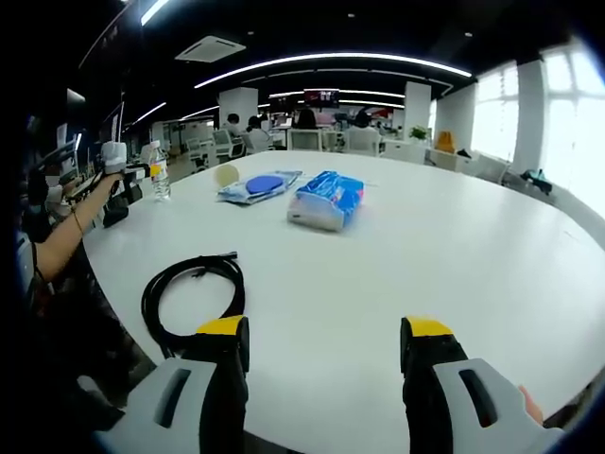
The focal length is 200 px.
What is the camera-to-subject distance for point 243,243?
0.29 metres

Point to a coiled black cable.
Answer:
[194, 288]

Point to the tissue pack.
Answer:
(326, 200)

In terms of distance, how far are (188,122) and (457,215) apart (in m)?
6.34

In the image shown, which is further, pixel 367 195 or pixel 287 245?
pixel 367 195

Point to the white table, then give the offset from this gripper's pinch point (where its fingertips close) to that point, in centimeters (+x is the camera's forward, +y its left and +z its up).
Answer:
(443,254), offset (12.9, -18.3, 1.7)

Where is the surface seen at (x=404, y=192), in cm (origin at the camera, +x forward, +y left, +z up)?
(50.8, -24.4, 10.2)

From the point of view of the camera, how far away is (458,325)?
0.15 metres

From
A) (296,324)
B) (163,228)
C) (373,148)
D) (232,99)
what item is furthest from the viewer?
(232,99)

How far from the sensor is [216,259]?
223 millimetres

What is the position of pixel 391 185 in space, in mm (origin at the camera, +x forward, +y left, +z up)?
(560, -228, 131)

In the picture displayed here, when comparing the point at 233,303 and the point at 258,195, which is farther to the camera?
the point at 258,195

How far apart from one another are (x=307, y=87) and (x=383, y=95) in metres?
2.09

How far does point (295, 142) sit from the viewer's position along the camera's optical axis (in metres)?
2.66

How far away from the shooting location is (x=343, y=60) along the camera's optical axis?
3299mm

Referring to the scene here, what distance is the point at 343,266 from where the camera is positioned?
9.57 inches

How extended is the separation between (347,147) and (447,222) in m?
2.62

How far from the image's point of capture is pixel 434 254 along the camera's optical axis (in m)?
0.26

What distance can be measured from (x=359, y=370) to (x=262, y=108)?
6.01 metres

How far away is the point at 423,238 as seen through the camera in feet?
0.98
